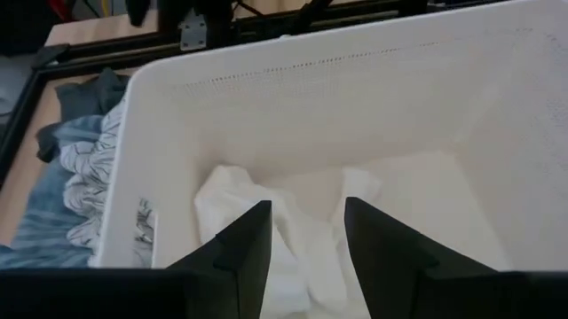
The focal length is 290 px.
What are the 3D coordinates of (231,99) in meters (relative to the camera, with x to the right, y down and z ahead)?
(-0.053, -0.060, 0.274)

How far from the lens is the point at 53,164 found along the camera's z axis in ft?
1.248

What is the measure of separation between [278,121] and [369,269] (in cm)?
24.1

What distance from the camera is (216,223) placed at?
27.3 centimetres

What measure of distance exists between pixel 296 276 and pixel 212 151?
0.163m

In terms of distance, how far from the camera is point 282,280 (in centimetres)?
29.2

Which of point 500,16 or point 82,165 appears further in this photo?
point 82,165

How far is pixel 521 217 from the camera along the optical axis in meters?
0.308

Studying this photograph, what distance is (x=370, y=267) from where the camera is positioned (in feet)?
0.272

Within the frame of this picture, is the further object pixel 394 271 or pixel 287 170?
pixel 287 170

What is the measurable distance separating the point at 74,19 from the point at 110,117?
2.044 m

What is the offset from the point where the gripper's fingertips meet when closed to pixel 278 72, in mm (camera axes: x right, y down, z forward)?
(-17, -100, 148)

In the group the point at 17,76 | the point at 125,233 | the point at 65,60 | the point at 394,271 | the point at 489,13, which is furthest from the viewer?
the point at 17,76

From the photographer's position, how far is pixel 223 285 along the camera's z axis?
46mm

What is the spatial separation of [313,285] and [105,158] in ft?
0.841

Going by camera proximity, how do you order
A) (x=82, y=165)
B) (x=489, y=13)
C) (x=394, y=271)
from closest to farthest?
1. (x=394, y=271)
2. (x=489, y=13)
3. (x=82, y=165)

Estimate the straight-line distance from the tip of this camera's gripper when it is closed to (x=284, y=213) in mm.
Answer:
198

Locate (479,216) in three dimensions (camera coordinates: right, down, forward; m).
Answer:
(0.248, 0.069, 0.366)

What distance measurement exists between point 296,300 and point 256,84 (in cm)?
21.9

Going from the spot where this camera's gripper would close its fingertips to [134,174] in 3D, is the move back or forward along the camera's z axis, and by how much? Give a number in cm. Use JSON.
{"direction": "forward", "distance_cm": 9.4}

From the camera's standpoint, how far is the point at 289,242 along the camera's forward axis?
0.984 feet

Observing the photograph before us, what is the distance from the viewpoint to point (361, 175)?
14.75 inches

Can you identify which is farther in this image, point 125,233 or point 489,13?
point 489,13

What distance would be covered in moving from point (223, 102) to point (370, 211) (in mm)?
218

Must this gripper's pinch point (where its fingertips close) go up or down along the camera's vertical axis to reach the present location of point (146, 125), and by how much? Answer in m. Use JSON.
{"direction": "up", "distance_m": 0.050}

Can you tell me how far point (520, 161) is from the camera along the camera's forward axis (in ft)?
0.974

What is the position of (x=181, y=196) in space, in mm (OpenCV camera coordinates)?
(-99, 31, 270)
